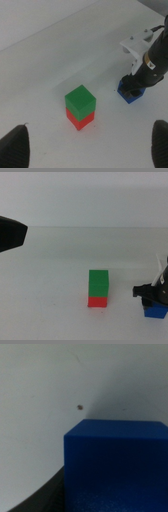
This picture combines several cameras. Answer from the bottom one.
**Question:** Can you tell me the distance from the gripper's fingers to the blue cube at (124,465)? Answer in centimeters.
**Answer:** 2.4

